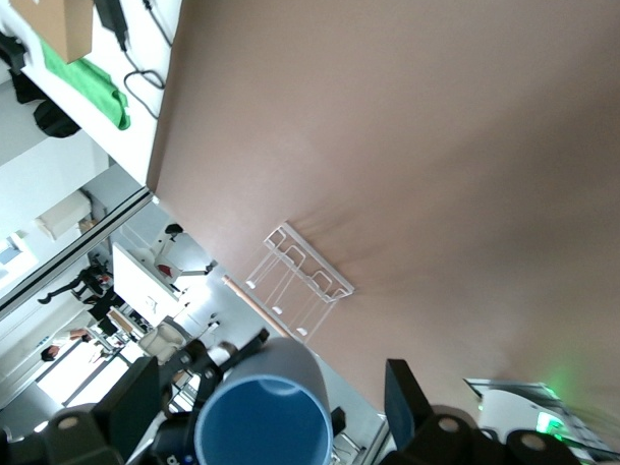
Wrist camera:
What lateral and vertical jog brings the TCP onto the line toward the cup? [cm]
1.3 cm to the left and 7.5 cm down to line up with the cup.
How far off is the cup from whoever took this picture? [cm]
I'd estimate 26.1 cm.
